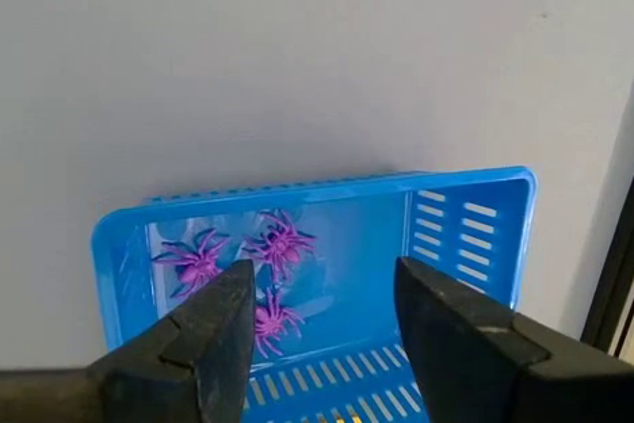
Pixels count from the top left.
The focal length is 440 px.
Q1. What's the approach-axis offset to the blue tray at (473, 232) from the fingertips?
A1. Approx. 7.2 centimetres.

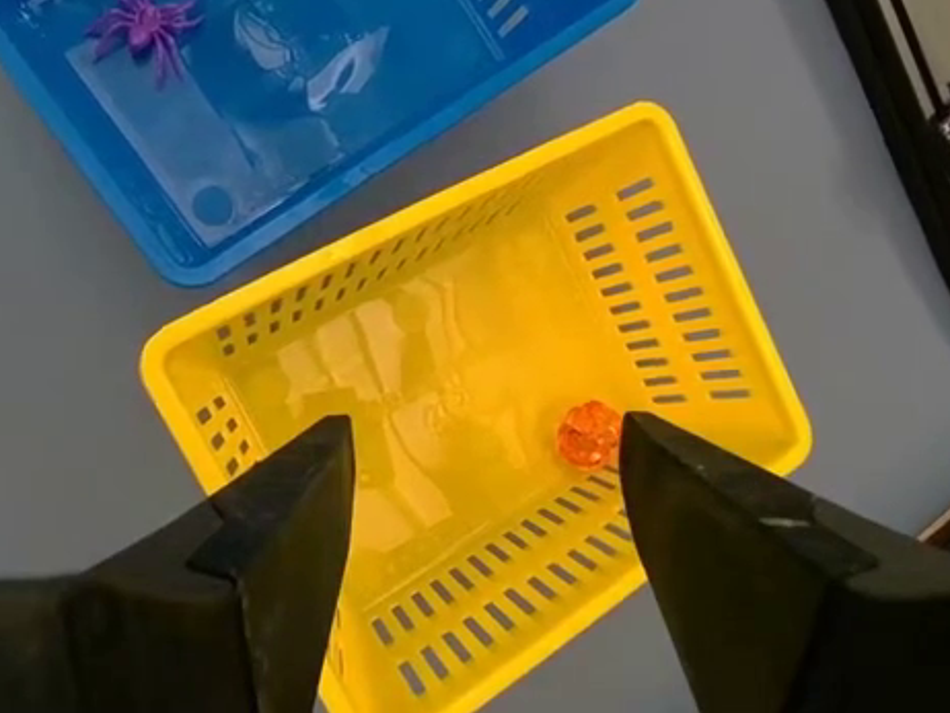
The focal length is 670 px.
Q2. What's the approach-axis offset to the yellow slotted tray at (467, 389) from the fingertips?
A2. Approx. 10.7 centimetres.

